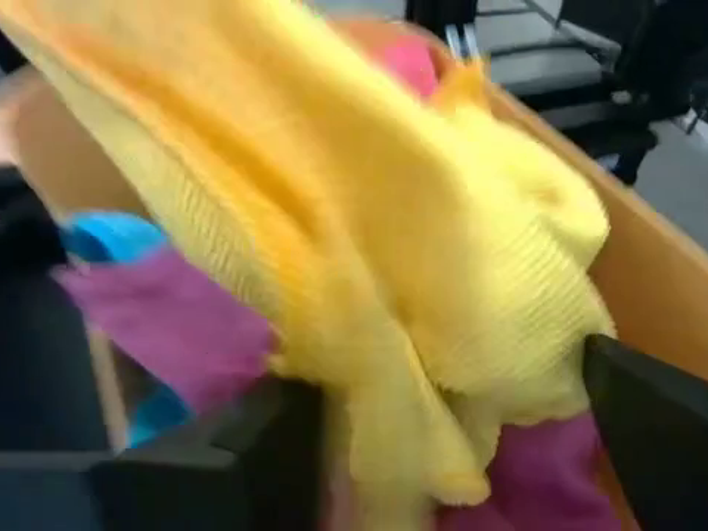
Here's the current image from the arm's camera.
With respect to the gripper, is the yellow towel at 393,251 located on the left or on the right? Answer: left
